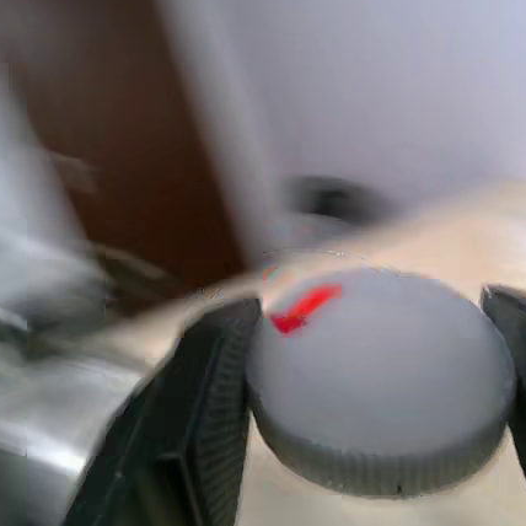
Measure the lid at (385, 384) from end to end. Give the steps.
Actual size ~ 4.5 cm
Edge pixels: (249, 358), (511, 409)
Size in the image = sqrt((511 - 249)**2 + (409 - 358)**2) = 267 px
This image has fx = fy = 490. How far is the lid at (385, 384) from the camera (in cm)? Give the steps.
Depth = focal length * actual size / size in the image = 490 * 4.5 / 267 = 8.3 cm
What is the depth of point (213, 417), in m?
0.066
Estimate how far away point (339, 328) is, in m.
0.093
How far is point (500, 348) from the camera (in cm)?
8.6
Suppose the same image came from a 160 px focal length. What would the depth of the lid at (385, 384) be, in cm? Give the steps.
Depth = focal length * actual size / size in the image = 160 * 4.5 / 267 = 2.7 cm
